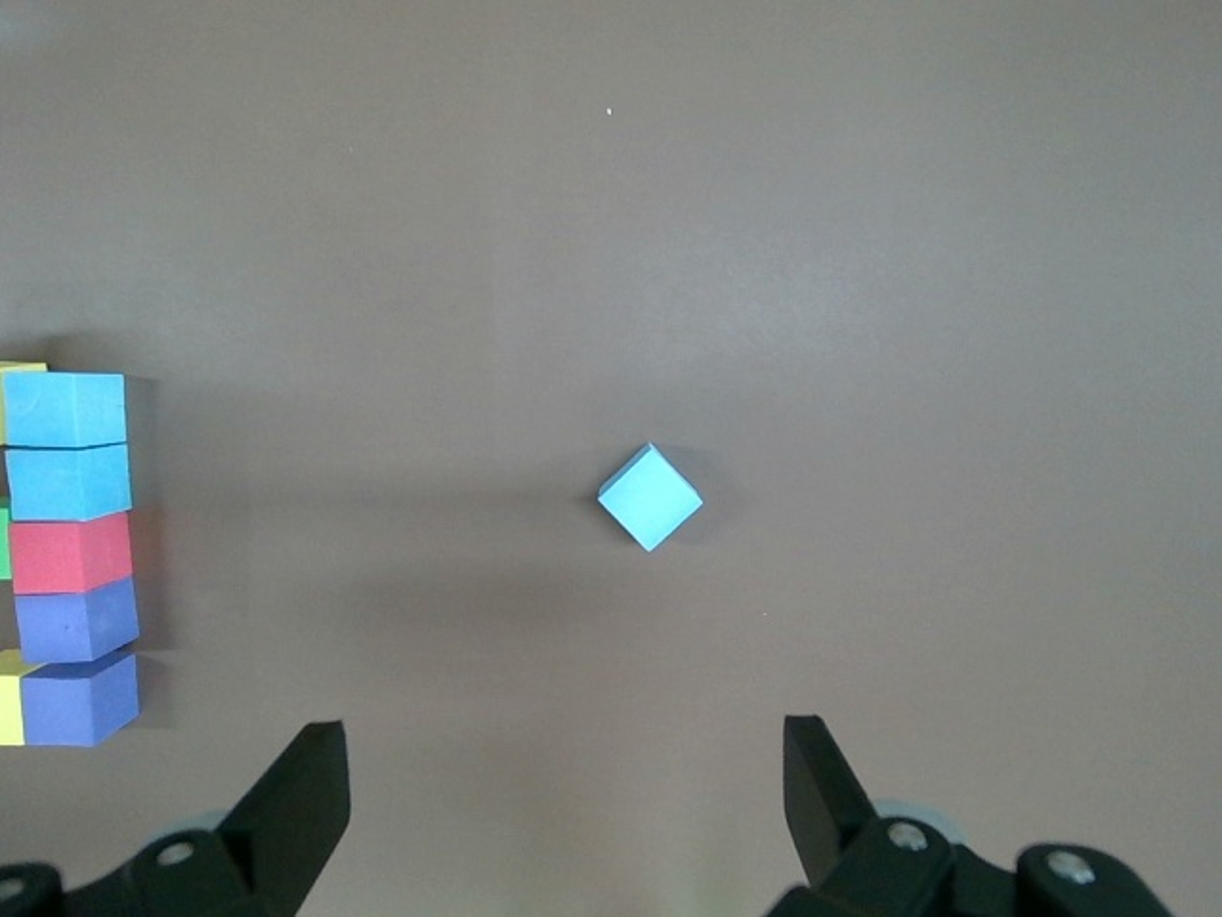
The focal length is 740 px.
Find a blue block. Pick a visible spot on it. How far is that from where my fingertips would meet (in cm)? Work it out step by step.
Where the fingertips would meet: pixel (567, 730), depth ≈ 16.4 cm
Blue block: pixel (646, 495), depth ≈ 59.2 cm
Ahead = object depth - fingertip depth = 59.2 - 16.4 = 42.8 cm
Right of the fingertips ≈ 3.5 cm
Down from the fingertips ≈ -3.2 cm
Straight-line distance = √(ahead² + right² + down²) = √(42.8² + 3.5² + (-3.2)²) = 43.1 cm
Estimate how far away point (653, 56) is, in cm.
60.2
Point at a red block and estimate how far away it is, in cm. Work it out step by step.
Pixel: (58, 554)
Opposite edges: (68, 521), (74, 592)
Size in the image = √((74 - 68)² + (592 - 521)²) = 71 px
Real size ≈ 6.0 cm
Distance = focal length · real size / size in the image = 740 · 6.0 / 71 = 62.5 cm
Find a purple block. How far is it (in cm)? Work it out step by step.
Pixel: (73, 702)
Opposite edges: (77, 664), (85, 745)
Size in the image = √((85 - 77)² + (745 - 664)²) = 81 px
Real size ≈ 6.9 cm
Distance = focal length · real size / size in the image = 740 · 6.9 / 81 = 63.0 cm
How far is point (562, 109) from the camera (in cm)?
60.9
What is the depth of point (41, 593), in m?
0.61
